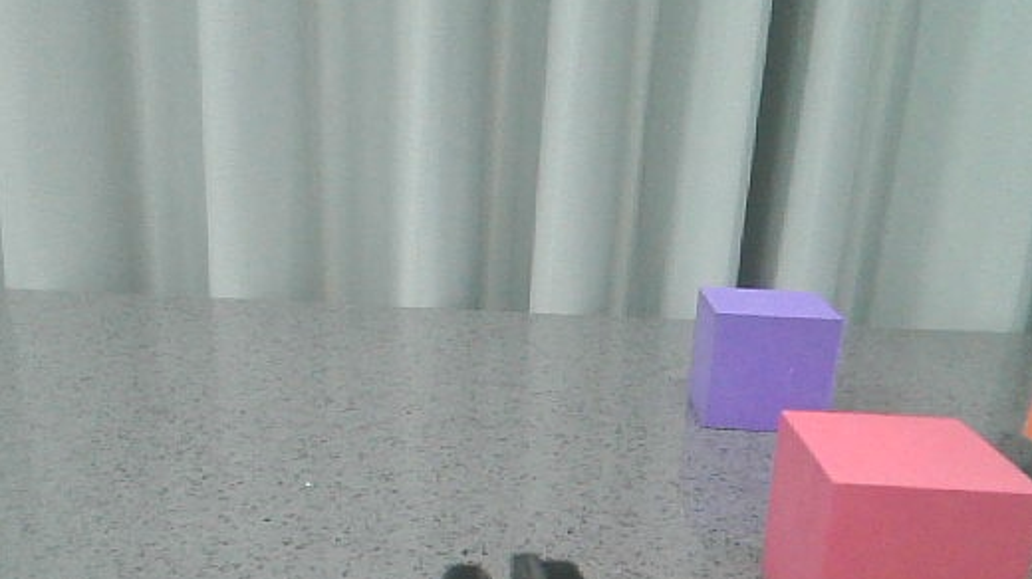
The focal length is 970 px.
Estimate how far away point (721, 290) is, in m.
0.52
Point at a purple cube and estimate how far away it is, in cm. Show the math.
Pixel: (767, 346)
Edges: (761, 428), (771, 290)
Apparent size = √((771 − 761)² + (428 − 290)²) = 138 px
Physical size ≈ 7.3 cm
Depth = focal length × physical size / apparent size = 970 × 7.3 / 138 = 51.3 cm
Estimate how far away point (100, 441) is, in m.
0.44
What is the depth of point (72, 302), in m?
0.67
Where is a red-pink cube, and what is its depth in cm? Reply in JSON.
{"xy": [903, 520], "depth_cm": 27.9}
